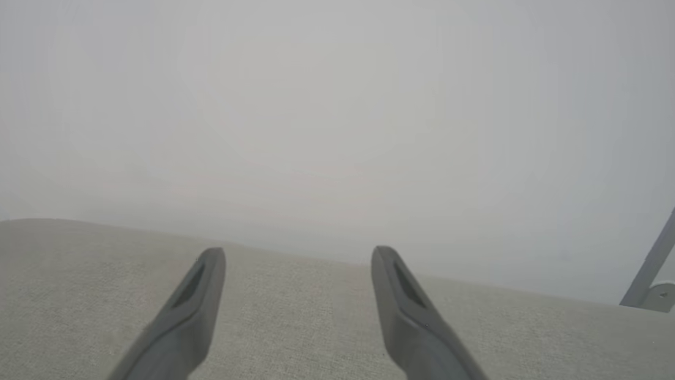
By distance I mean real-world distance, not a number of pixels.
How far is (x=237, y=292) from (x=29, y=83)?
1.740 ft

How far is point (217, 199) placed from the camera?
586mm

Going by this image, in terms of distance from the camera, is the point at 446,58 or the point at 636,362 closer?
the point at 636,362

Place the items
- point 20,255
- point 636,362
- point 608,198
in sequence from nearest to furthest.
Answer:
point 636,362, point 20,255, point 608,198

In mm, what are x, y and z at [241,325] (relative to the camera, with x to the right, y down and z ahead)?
(-88, 124, 322)

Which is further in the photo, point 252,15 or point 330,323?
point 252,15

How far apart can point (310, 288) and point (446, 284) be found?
14.8 centimetres

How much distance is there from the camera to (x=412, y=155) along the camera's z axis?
1.665ft

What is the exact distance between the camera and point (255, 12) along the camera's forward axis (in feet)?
1.471

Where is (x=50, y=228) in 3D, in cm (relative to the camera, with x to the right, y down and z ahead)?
(-40.9, 5.5, 46.5)

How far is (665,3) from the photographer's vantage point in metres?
0.399

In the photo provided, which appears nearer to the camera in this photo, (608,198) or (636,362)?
(636,362)

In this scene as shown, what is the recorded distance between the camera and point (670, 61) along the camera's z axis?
421 millimetres

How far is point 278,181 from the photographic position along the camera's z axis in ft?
1.820

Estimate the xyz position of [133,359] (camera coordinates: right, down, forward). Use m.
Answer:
(-0.040, 0.033, 0.066)

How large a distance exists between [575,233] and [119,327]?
1.845ft

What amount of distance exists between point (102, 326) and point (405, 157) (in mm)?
408

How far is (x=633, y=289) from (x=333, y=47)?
0.533 metres

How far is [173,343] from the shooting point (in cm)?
7.3

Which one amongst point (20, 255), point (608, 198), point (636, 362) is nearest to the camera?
point (636, 362)

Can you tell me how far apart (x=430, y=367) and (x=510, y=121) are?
458 millimetres

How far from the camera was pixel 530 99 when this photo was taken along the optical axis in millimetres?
457

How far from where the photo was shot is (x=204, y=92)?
0.506m
